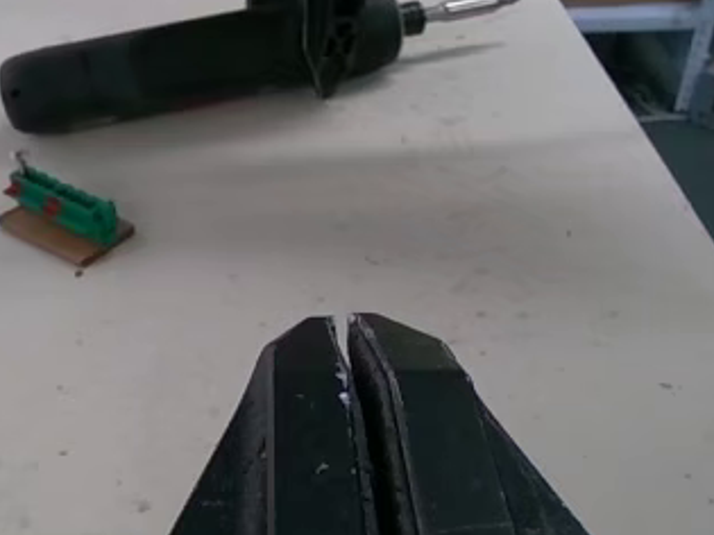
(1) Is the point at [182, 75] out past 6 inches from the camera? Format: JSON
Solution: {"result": true}
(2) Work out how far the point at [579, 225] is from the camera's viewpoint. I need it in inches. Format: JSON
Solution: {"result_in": 12.5}
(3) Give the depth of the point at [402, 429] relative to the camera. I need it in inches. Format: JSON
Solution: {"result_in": 2.8}
